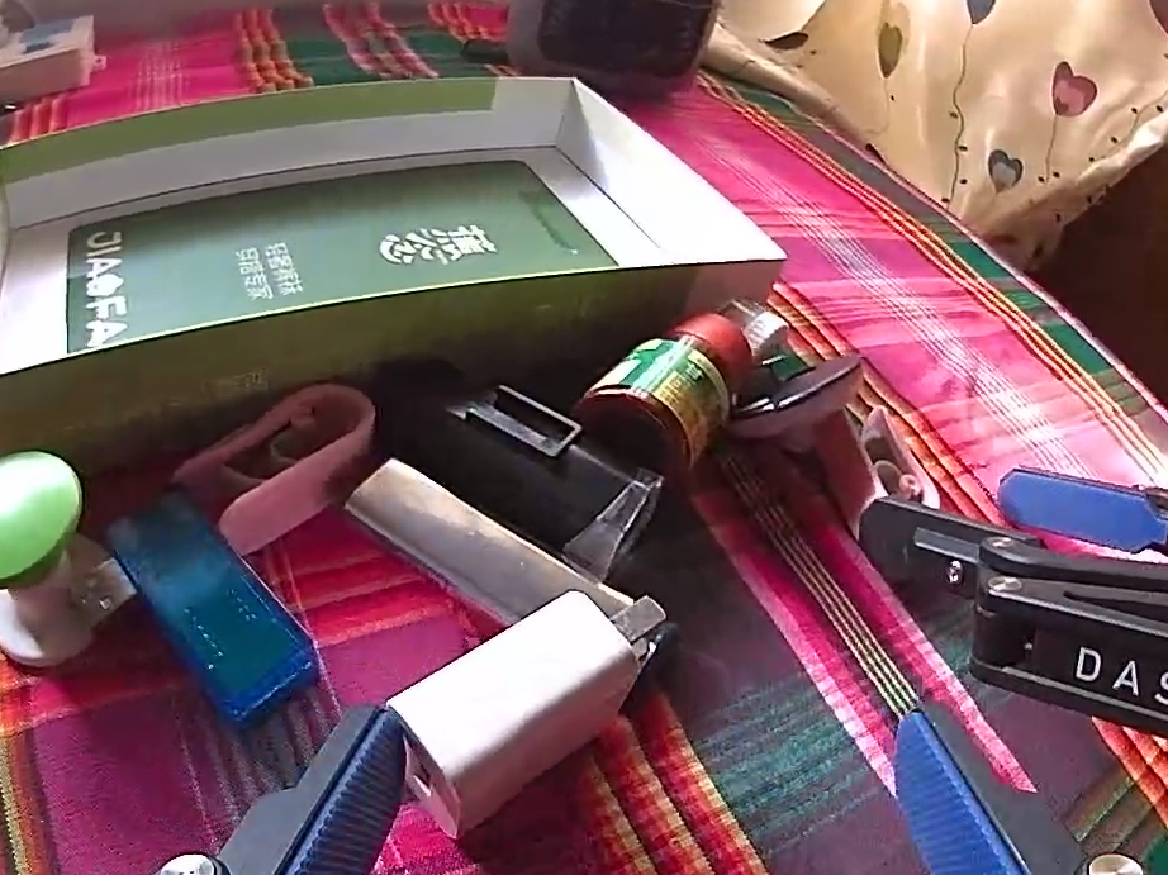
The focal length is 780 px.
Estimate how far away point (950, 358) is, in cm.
30.0
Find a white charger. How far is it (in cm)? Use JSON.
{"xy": [521, 703], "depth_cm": 12.0}
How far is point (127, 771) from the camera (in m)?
0.118
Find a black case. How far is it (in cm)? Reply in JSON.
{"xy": [509, 460], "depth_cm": 17.1}
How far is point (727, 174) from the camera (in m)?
0.363
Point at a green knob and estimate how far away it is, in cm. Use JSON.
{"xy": [9, 519], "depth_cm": 11.1}
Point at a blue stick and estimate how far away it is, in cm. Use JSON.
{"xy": [218, 602], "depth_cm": 13.5}
